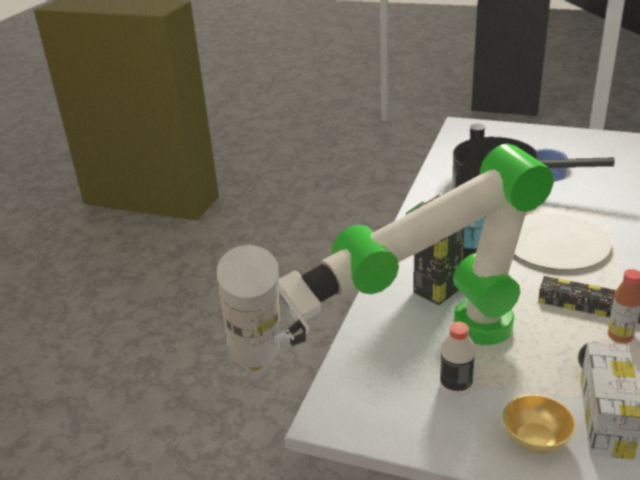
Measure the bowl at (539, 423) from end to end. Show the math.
Real span ≈ 10.7 cm
Opposite edges: (505, 407), (570, 439)
Span in pixels = √((570 − 505)² + (439 − 407)²) = 72 px
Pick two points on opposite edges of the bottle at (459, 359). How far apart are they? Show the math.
Real span ≈ 5.2 cm
Opposite edges: (441, 359), (473, 360)
Span in pixels = √((473 − 441)² + (360 − 359)²) = 32 px
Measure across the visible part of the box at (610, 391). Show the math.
Real span ≈ 18.1 cm
Opposite edges: (610, 344), (610, 457)
Span in pixels = 457 − 344 = 113 px
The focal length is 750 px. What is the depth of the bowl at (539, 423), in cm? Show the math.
Depth = focal length × real span ÷ span in pixels = 750 × 10.7 ÷ 72 = 111.5 cm
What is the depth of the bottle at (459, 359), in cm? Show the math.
Depth = focal length × real span ÷ span in pixels = 750 × 5.2 ÷ 32 = 121.9 cm
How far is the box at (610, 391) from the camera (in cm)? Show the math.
Depth = focal length × real span ÷ span in pixels = 750 × 18.1 ÷ 113 = 120.1 cm
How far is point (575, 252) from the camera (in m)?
1.60
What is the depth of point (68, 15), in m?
2.87
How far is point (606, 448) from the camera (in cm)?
113.3
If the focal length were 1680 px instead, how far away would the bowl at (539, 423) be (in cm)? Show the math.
Depth = focal length × real span ÷ span in pixels = 1680 × 10.7 ÷ 72 = 249.7 cm
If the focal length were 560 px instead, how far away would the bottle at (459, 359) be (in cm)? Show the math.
Depth = focal length × real span ÷ span in pixels = 560 × 5.2 ÷ 32 = 91.0 cm
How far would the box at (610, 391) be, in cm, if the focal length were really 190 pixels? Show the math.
Depth = focal length × real span ÷ span in pixels = 190 × 18.1 ÷ 113 = 30.4 cm
